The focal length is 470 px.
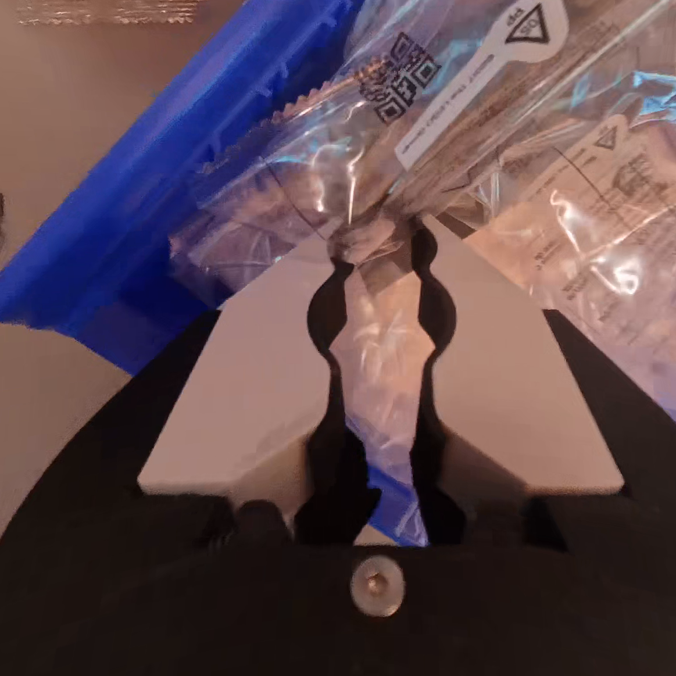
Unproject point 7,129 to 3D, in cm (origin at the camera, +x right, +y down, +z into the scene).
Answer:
(-10.8, -7.1, 15.7)

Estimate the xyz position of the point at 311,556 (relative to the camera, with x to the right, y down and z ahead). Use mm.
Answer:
(-2, 23, 57)

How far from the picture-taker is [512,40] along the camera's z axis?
8.1cm

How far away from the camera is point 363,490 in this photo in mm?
161

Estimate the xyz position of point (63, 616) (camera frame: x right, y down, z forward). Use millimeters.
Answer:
(-29, 28, 59)

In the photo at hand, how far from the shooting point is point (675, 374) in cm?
15.8

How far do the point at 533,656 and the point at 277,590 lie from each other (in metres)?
0.026

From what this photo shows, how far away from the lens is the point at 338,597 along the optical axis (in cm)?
5.4

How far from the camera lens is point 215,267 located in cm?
12.8

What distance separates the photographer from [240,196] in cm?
11.1

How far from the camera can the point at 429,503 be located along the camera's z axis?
17.0 centimetres

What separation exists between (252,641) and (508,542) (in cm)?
3.0

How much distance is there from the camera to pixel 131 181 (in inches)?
3.26

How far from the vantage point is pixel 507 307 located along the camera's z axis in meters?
0.092
